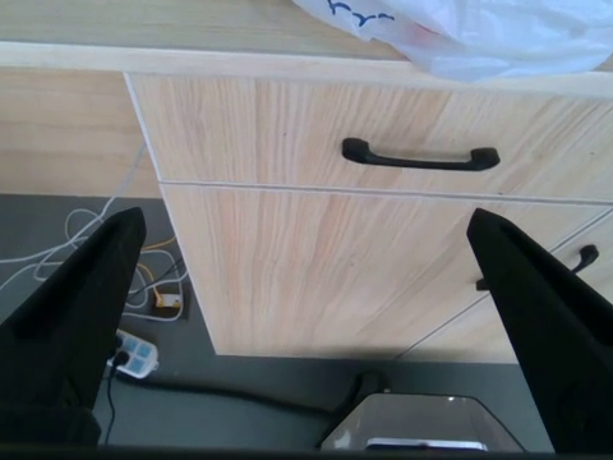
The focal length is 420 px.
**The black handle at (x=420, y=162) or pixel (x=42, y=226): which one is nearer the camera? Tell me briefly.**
the black handle at (x=420, y=162)

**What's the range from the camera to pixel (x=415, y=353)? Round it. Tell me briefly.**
About 1.01 meters.

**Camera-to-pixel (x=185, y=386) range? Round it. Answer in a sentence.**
It's roughly 1.01 meters from the lens.

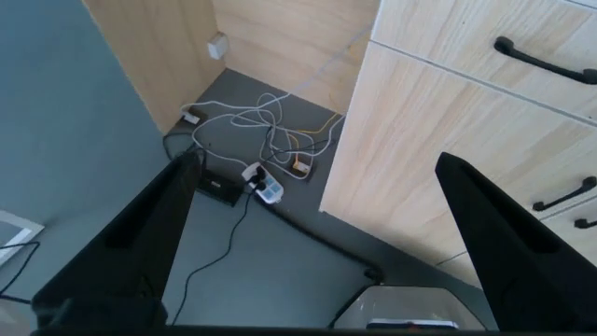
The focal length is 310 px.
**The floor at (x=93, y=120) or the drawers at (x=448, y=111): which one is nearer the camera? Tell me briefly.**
the drawers

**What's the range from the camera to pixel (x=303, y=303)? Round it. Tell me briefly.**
About 1.01 meters.

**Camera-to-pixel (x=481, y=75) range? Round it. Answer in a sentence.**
It's roughly 0.46 meters from the lens.

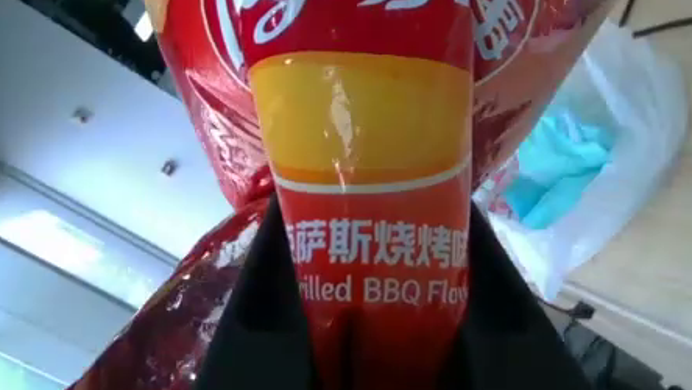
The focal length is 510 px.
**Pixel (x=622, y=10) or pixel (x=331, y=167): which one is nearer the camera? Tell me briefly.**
pixel (x=331, y=167)

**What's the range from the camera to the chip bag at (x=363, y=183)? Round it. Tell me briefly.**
About 0.07 meters.

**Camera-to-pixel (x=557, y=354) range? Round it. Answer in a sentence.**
It's roughly 0.07 meters from the lens.

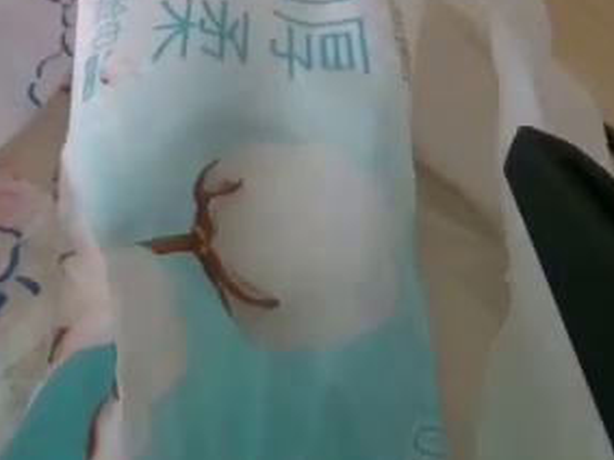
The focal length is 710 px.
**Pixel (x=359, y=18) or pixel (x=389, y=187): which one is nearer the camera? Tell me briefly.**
pixel (x=389, y=187)

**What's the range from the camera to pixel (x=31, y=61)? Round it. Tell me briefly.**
About 0.22 meters.

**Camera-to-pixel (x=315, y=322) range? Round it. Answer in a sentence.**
It's roughly 0.13 meters from the lens.

